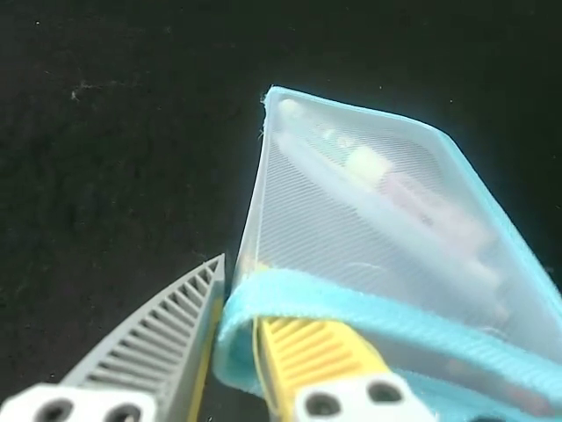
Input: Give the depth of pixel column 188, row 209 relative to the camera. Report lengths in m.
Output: about 0.283 m
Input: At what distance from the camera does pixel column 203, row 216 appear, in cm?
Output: about 28.0 cm
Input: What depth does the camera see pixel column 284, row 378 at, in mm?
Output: about 84 mm
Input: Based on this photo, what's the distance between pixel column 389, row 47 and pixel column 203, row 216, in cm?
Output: about 19.7 cm
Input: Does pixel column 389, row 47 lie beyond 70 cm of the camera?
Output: no
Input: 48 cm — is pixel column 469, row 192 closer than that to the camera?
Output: yes
